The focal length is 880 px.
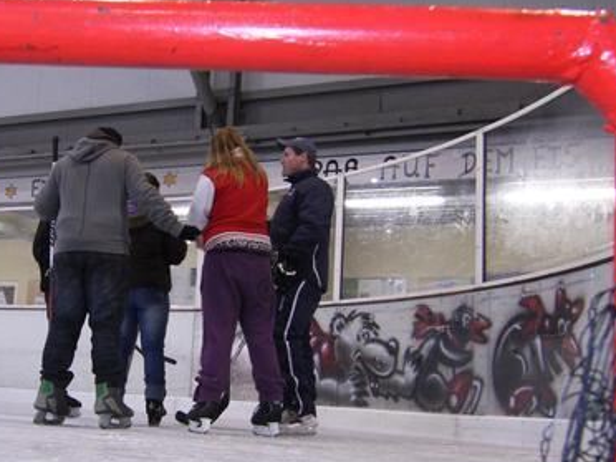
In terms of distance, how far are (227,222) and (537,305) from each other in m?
2.07

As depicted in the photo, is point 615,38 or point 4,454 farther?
point 4,454

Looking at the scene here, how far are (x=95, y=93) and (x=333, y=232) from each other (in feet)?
15.3

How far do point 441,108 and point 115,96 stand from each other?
12.6ft

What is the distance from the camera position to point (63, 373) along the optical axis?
3.94 m

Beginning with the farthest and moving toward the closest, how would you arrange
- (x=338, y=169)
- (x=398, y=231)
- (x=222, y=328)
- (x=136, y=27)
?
(x=338, y=169) > (x=398, y=231) > (x=222, y=328) > (x=136, y=27)

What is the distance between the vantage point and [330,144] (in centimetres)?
922

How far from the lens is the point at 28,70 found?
10424 millimetres

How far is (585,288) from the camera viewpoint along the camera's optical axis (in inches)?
191

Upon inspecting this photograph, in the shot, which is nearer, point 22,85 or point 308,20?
point 308,20

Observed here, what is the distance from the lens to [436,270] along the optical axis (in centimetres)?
611

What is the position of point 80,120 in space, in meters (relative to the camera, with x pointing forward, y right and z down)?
(10.45, -2.76, -1.34)

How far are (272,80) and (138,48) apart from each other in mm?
8836

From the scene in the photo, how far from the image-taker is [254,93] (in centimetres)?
971

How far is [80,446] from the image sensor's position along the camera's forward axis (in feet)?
10.1

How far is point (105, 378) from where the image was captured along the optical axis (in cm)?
395

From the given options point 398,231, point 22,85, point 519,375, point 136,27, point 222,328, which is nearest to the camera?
point 136,27

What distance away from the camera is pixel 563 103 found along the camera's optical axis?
5.00 m

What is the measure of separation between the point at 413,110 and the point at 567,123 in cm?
404

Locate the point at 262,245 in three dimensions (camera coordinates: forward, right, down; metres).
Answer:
(4.29, -0.23, 0.08)

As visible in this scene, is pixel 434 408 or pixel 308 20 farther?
pixel 434 408

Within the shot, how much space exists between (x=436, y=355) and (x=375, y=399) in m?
0.59

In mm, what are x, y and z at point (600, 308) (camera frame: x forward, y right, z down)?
(1012, 317, 88)
